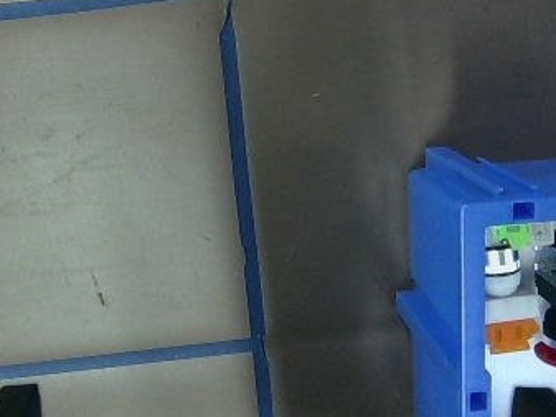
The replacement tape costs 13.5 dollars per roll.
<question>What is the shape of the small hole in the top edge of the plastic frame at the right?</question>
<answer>Roughly square.</answer>
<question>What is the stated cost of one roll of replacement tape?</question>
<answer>One roll of replacement tape costs 13.5 dollars.</answer>
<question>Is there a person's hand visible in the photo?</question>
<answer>No, there is not.</answer>
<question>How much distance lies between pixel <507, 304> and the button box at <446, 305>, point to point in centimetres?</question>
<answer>7.2 cm</answer>
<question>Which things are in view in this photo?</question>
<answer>A flat surface, tape lines, a box with components, and black gripper tips.</answer>
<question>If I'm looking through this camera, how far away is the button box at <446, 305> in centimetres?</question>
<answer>40.6 cm</answer>
